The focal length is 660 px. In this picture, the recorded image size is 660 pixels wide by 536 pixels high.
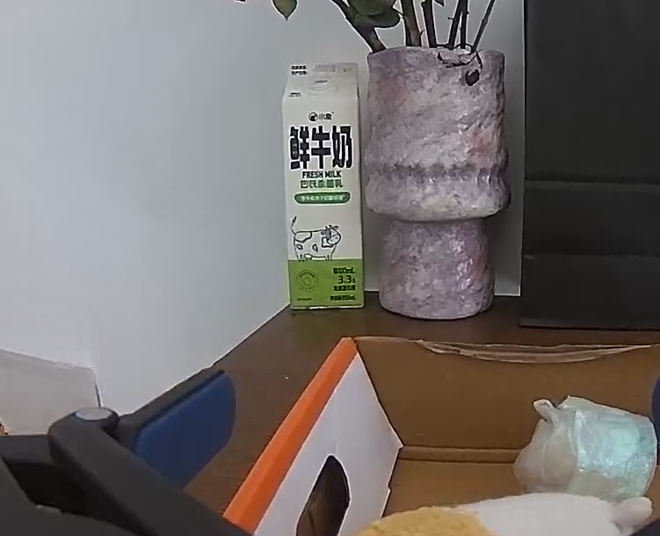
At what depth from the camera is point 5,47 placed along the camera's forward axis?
84.5 cm

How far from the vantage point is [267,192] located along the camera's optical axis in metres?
0.755

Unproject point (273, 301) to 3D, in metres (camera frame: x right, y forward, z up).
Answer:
(-0.068, 0.784, -0.040)

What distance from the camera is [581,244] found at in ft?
1.777

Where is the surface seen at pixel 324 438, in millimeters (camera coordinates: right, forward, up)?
(-4, 275, -72)

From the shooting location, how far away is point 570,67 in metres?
0.519

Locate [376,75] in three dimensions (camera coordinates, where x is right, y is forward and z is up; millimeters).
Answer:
(39, 574, 173)

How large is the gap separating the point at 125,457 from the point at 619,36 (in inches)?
21.53

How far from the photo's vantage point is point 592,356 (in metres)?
0.322

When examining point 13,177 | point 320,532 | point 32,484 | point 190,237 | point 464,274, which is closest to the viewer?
point 32,484

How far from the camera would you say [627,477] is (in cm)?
24.8

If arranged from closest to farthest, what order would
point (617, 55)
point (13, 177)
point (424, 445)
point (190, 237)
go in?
point (424, 445) → point (617, 55) → point (190, 237) → point (13, 177)

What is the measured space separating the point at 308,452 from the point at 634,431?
0.144m

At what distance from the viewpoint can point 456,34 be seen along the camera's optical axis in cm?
54.3

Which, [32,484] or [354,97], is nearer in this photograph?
[32,484]

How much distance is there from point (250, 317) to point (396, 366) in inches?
18.52

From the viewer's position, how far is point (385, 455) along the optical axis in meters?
0.336

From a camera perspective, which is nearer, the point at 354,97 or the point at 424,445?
the point at 424,445

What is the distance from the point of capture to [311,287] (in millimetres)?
649

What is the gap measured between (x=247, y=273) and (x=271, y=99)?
0.207 meters

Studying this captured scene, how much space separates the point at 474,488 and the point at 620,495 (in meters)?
0.095

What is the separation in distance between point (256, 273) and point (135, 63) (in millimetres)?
303

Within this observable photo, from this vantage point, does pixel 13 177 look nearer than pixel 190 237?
No
